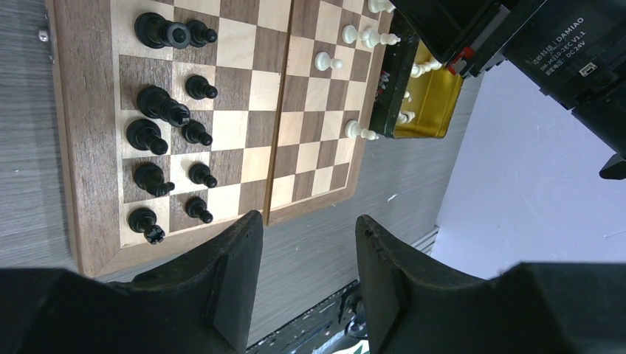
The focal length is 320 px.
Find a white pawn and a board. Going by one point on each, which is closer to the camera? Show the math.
White pawn: at (325, 63), depth ~ 28.4 cm
Board: at (107, 66), depth ~ 17.2 cm
Compare the depths: 17.2 < 28.4
Closer: board
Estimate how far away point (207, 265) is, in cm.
8.0
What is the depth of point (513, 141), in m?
0.679
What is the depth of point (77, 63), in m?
0.162
